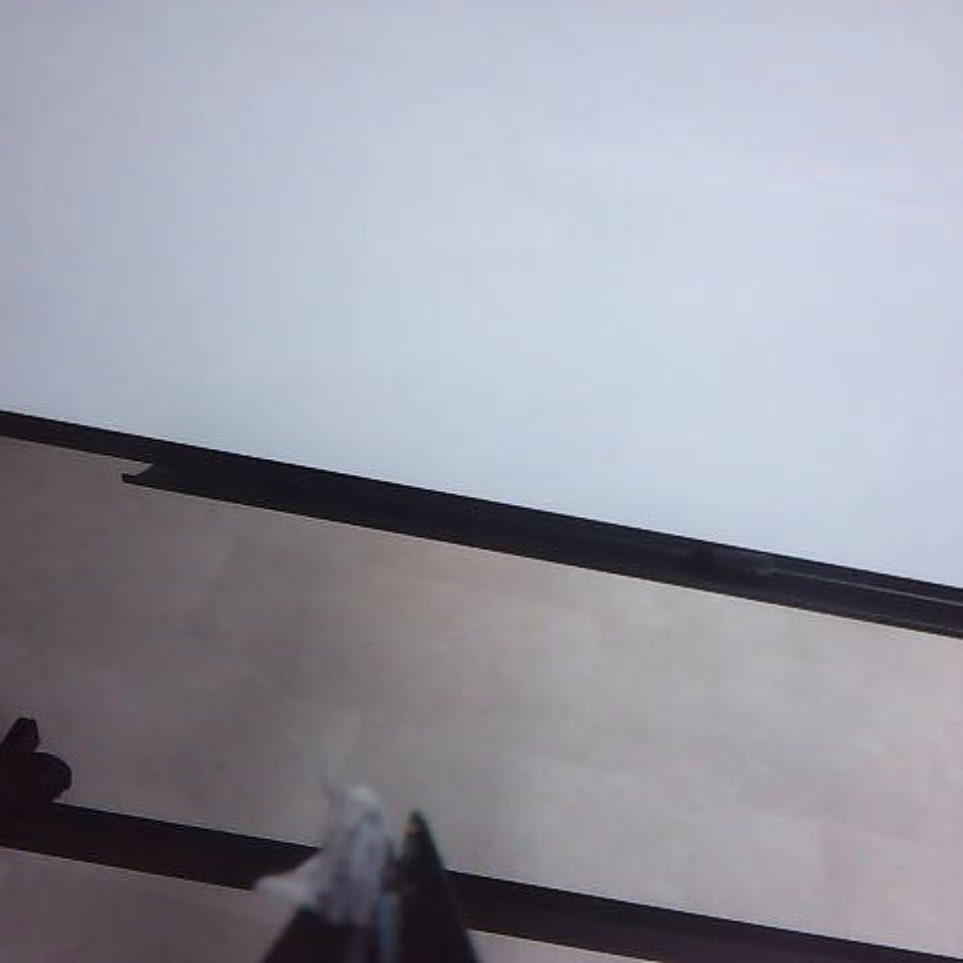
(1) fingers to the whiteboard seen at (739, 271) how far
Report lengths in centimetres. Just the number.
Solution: 36.6
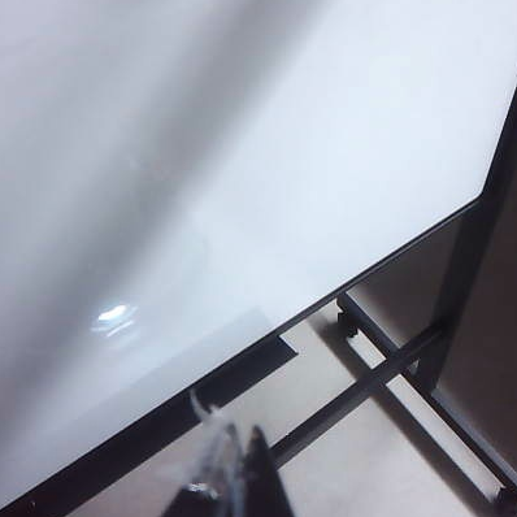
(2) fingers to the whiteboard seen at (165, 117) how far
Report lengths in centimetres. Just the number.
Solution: 28.0
